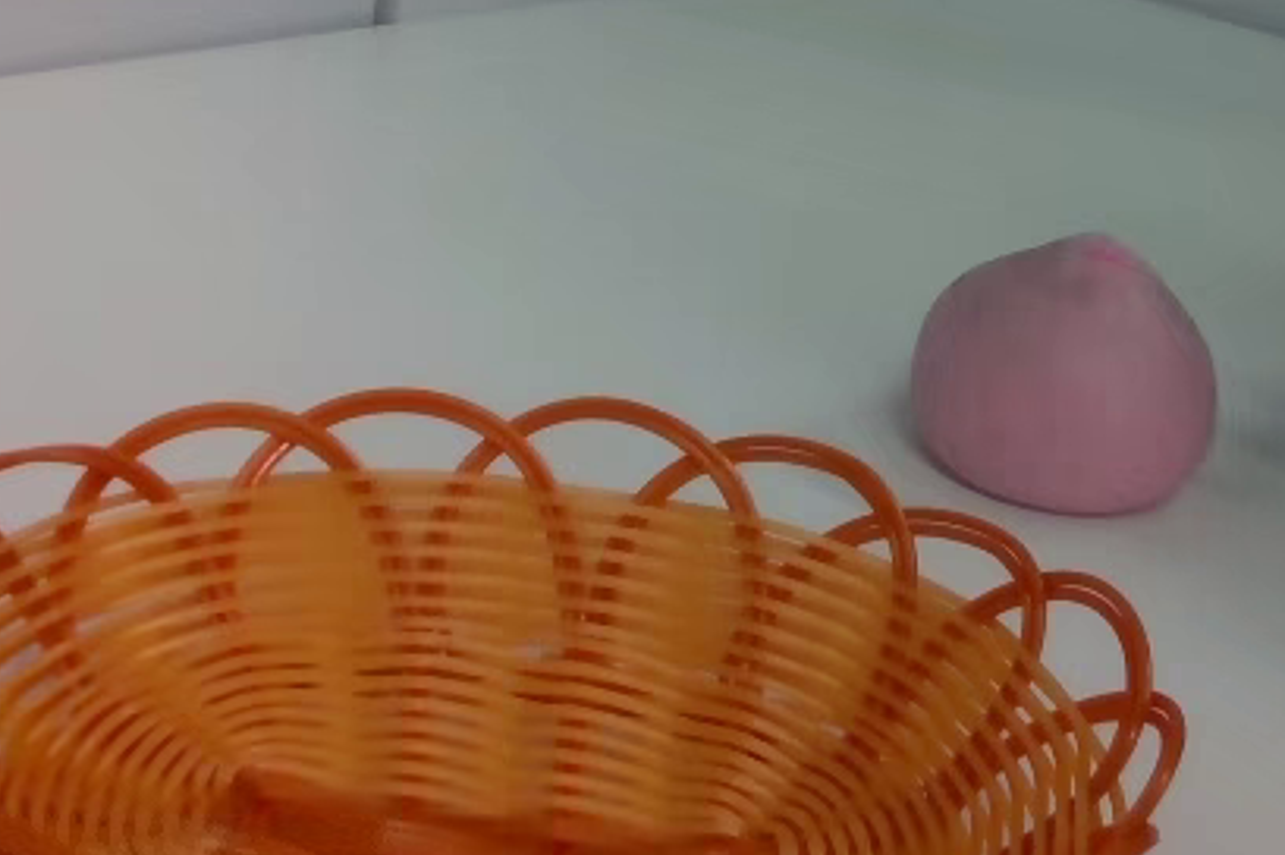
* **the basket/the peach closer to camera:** The basket
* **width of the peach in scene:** 62 millimetres
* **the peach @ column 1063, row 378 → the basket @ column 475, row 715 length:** 145 millimetres
